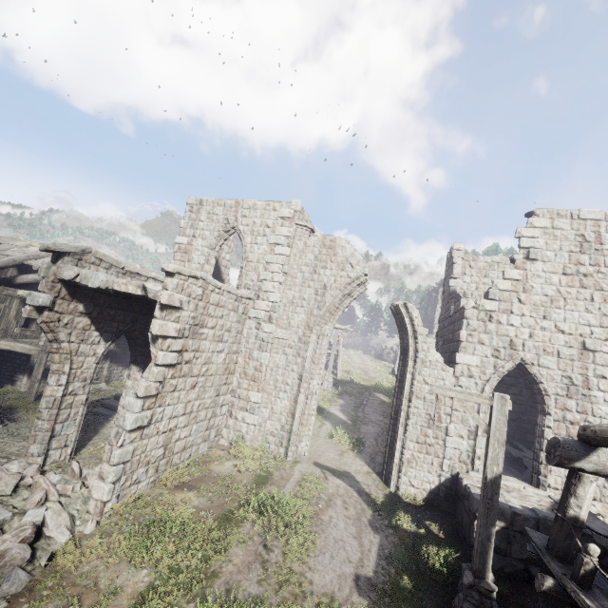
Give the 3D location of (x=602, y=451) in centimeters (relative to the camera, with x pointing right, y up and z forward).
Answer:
(559, -276, 569)

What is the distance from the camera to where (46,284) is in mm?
8633

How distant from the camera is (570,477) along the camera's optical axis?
5.95m

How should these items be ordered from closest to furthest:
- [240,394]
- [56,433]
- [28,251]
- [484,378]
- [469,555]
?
[469,555] → [56,433] → [484,378] → [240,394] → [28,251]

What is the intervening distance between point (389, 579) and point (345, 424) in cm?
955

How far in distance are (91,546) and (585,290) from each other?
15857 mm

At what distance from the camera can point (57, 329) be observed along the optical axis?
8.88m

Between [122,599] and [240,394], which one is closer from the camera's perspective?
[122,599]

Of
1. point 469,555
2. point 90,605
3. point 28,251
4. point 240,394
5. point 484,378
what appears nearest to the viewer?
point 90,605

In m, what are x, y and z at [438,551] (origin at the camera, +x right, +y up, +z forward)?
(3.51, -6.46, 7.94)

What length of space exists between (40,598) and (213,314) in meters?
7.34

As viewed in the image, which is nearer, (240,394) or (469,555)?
(469,555)

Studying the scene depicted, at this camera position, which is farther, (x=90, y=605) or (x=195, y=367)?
(x=195, y=367)

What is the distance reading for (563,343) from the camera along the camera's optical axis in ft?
33.8

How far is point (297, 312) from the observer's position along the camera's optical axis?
42.6ft

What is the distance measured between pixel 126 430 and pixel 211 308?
4347 millimetres

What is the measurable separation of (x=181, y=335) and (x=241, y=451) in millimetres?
5574

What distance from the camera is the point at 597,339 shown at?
33.1 feet

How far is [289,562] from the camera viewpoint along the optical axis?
22.7ft

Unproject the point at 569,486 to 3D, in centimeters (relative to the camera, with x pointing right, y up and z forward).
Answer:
(517, -356, 592)

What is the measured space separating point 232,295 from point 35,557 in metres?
8.23

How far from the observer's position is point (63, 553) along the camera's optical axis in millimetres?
6438

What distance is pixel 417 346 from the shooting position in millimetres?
11328
